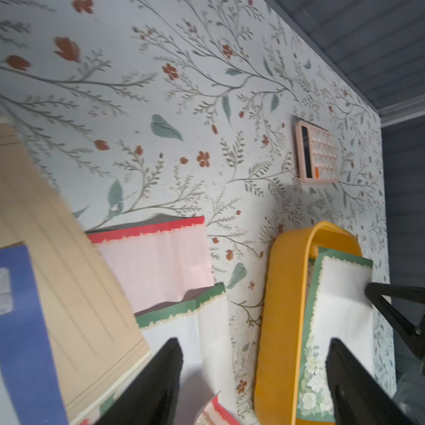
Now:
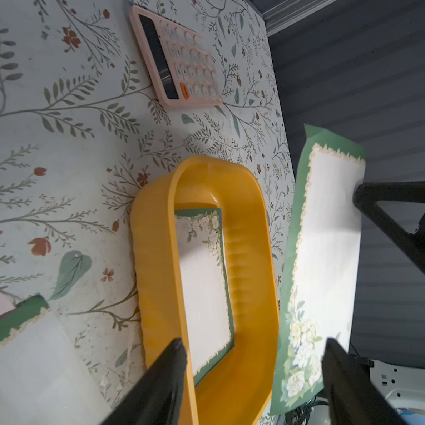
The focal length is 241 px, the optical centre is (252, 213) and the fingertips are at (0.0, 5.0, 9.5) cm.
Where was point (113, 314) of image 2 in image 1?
[248, 313]
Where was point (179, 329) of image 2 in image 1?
[295, 337]
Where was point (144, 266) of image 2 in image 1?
[273, 287]
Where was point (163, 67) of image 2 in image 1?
[307, 156]
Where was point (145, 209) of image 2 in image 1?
[283, 248]
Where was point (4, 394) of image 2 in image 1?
[203, 331]
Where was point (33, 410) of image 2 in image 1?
[208, 351]
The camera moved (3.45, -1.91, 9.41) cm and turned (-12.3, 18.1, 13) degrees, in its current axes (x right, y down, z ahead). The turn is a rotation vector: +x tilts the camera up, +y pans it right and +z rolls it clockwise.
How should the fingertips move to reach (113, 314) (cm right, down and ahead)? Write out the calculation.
Same point in image 1: (248, 313)
Lens distortion: small
Without the rotation = (248, 313) rotated by (12.3, -18.1, -13) degrees = (189, 266)
Parallax in x = 189 - 113 = 76 px
Pixels from centre = 189 - 252 = -63 px
Depth = (focal length × move right - pixels from centre × move ahead) / parallax = (241 × 3.45 - (-63) × 9.41) / 76 = (831.45 - (-592.83)) / 76 = 1424.28 / 76 = 18.7 cm
Right of the camera ≈ -10.8 cm
Down from the camera ≈ 7.3 cm
From the fingertips = (right, down, depth) - fingertips = (-10.8, 7.3, 18.7) - (0.0, 5.0, 9.5) = (-10.8, 2.3, 9.2) cm
Is that point where the fingertips would close? no
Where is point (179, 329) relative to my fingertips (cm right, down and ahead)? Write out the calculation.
Same point in image 1: (295, 337)
Lens distortion: small
Without the rotation = (295, 337) rotated by (12.3, -18.1, -13) degrees = (237, 272)
Parallax in x = 237 - 179 = 58 px
Pixels from centre = 237 - 252 = -15 px
Depth = (focal length × move right - pixels from centre × move ahead) / parallax = (241 × 3.45 - (-15) × 9.41) / 58 = (831.45 - (-141.15)) / 58 = 972.6 / 58 = 16.8 cm
Right of the camera ≈ -5.1 cm
Down from the camera ≈ 7.6 cm
From the fingertips = (right, down, depth) - fingertips = (-5.1, 7.6, 16.8) - (0.0, 5.0, 9.5) = (-5.1, 2.6, 7.3) cm
Is that point where the fingertips would close? no
